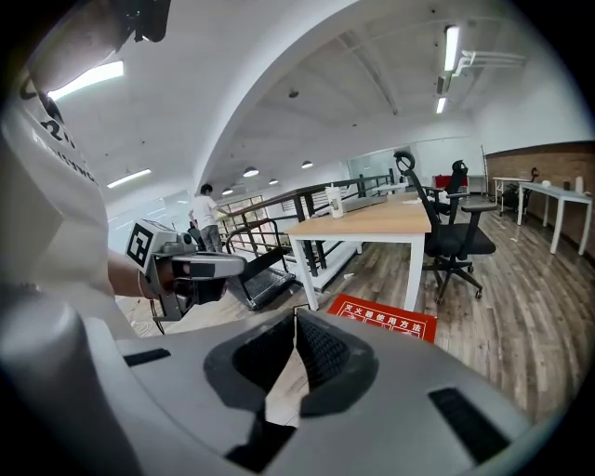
am i right that the box at pixel x=386, y=318 is further from camera than the spot at x=215, y=269 Answer: Yes.
I'd like the distance from the camera to the spot at x=350, y=134. (Unit: meters) Just the number. Answer: 4.95
How far is the spot at x=418, y=167 from me, looking through this camera (meters)? Just the number. Answer: 4.10
From where the camera sits, does the spot at x=208, y=271 lie nearer than the spot at x=266, y=129? Answer: Yes.
